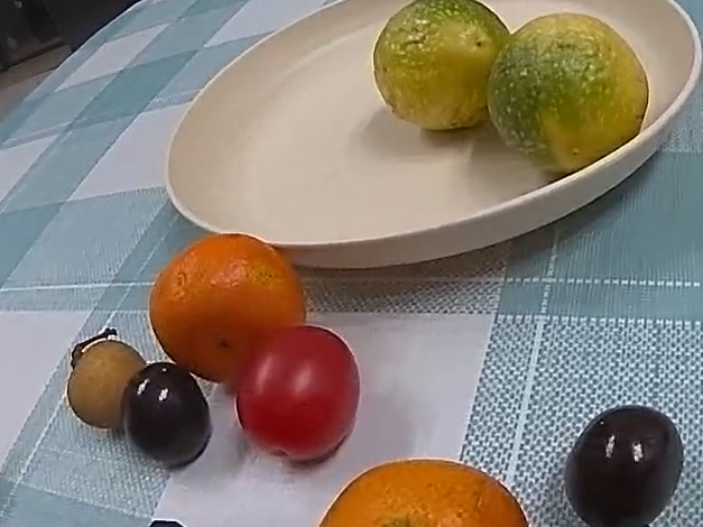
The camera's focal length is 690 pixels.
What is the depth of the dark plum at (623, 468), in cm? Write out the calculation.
True size ≈ 2.7 cm
Edges: (582, 521), (666, 416)
Apparent size = √((666 - 582)² + (521 - 416)²) = 134 px
Distance = focal length × true size / apparent size = 690 × 2.7 / 134 = 13.9 cm
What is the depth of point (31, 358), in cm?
24.3
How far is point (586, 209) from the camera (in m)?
0.204
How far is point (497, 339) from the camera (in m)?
0.183
